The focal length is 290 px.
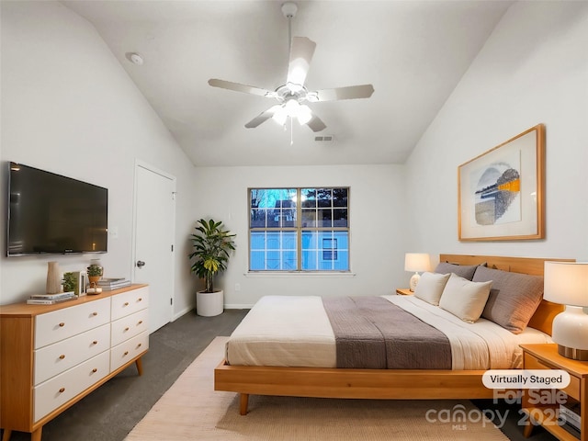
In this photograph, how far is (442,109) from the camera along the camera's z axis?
367 cm

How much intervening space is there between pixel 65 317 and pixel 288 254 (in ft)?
12.1

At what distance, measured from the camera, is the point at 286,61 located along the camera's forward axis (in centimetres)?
303

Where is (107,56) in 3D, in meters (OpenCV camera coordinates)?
(-1.85, -1.63, 2.92)

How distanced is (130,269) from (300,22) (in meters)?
3.06

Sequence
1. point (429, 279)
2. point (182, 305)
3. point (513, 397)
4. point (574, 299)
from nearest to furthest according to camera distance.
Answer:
point (574, 299), point (513, 397), point (429, 279), point (182, 305)

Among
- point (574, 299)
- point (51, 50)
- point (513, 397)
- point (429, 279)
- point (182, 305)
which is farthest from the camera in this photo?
point (182, 305)

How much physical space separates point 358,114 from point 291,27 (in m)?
1.50

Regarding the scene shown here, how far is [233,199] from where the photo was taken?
203 inches

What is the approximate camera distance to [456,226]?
11.2ft

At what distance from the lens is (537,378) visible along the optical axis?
173 cm

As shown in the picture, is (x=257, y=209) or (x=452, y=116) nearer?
(x=452, y=116)

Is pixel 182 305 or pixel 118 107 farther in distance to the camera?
pixel 182 305

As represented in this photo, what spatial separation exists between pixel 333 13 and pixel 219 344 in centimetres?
350

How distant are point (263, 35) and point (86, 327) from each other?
282cm

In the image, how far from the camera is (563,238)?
2029mm

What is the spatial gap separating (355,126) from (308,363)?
10.5 feet

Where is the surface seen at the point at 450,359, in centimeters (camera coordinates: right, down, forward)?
(101, 89, 189)

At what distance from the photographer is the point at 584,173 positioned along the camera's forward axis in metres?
1.86

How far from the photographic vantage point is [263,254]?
208 inches

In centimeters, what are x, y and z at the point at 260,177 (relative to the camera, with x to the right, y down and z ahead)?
(-59, -75, 515)

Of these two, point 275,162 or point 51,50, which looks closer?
point 51,50

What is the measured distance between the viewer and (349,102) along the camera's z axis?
3.65 metres
